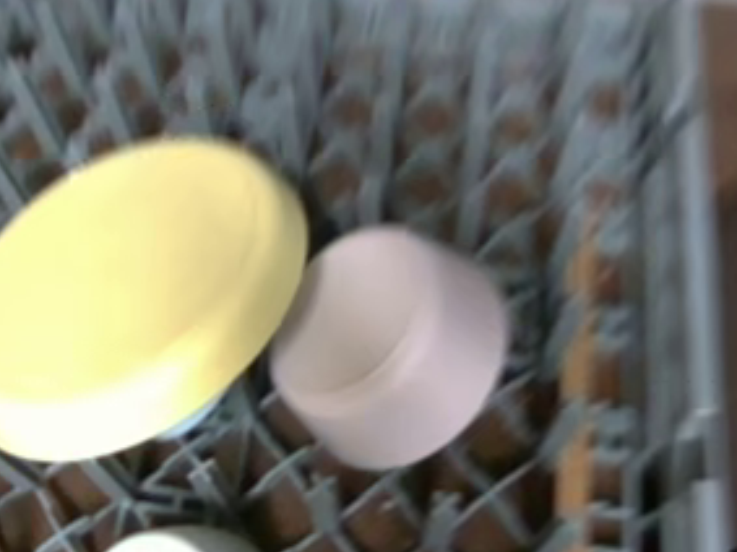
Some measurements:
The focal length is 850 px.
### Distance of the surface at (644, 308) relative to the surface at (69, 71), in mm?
around 398 millimetres

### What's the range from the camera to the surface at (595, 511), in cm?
around 43.0 centimetres

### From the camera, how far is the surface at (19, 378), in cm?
around 35.3 centimetres

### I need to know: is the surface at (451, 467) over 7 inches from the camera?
yes

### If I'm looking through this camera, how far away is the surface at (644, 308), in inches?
around 18.1 inches

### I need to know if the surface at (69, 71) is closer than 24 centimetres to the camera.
no

